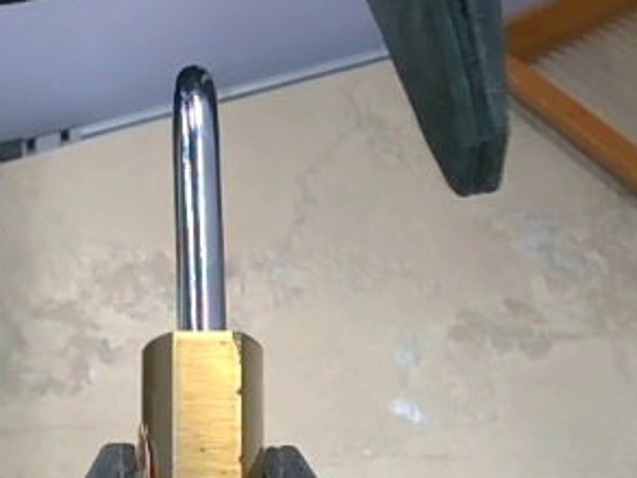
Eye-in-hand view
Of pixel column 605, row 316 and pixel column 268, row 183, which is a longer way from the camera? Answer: Pixel column 268, row 183
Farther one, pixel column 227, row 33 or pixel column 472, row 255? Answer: Pixel column 227, row 33
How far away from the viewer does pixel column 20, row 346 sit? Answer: 0.605 m
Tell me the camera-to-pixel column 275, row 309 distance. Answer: 0.597 m
